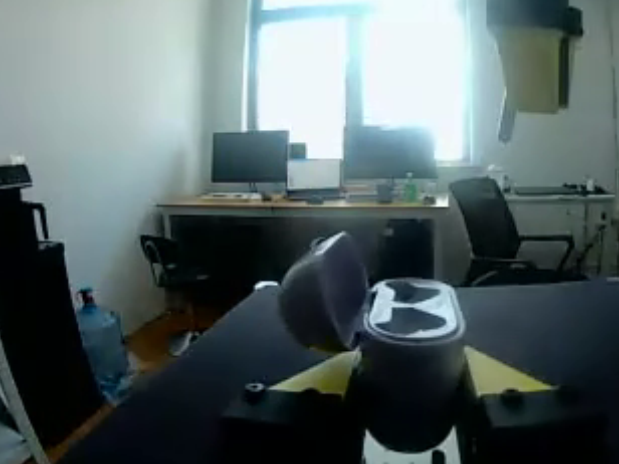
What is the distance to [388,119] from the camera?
2922 millimetres

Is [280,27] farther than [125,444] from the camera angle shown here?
Yes

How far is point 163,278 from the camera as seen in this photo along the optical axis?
2.093 m

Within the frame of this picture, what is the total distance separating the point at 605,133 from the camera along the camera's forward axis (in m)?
2.426

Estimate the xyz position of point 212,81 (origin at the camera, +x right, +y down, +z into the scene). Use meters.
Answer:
(-0.823, -1.168, 3.191)

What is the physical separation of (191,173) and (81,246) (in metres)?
1.194

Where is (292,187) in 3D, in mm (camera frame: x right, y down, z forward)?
(-111, -276, 2678)

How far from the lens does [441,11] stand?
2.649 metres

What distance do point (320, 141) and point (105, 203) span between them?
5.357ft

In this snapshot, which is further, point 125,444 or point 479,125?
point 479,125

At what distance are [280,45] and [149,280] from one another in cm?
196.5

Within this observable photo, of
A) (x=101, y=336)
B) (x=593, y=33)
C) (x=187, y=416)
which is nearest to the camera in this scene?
(x=187, y=416)

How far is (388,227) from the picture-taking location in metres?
2.307

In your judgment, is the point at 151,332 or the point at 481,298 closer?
the point at 481,298

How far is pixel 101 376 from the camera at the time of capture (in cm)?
162.2

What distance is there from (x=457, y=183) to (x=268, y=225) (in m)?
1.333

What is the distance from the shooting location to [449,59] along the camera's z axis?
270.2 centimetres

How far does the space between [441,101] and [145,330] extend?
97.89 inches

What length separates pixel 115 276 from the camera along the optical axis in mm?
2255

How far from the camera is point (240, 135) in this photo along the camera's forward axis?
2.869 metres

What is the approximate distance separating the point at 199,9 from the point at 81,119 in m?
1.483

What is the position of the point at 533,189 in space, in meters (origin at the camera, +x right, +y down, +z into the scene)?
(1.357, -0.246, 2.313)

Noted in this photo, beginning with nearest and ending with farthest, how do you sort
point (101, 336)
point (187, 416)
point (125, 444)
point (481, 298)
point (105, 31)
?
point (125, 444)
point (187, 416)
point (481, 298)
point (101, 336)
point (105, 31)
